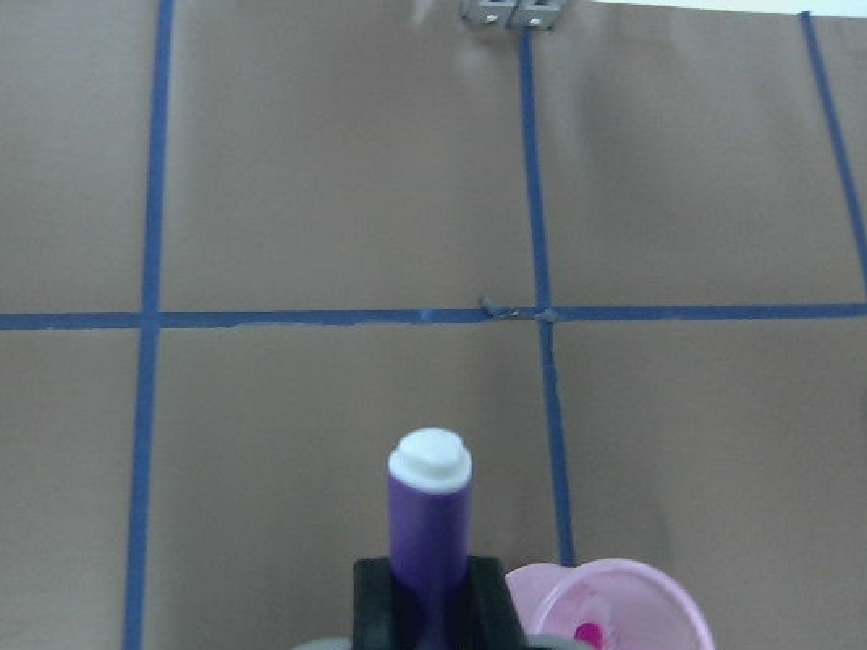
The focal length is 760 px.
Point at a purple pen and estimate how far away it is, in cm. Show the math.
Location: (431, 463)
Edge pixels: (393, 575), (465, 575)
Apparent size = 465 - 393 = 72 px
Physical size ≈ 1.4 cm
Depth = focal length · physical size / apparent size = 760 · 1.4 / 72 = 14.8 cm
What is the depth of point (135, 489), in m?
0.415
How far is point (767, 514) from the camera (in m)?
0.462
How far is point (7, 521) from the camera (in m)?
0.402
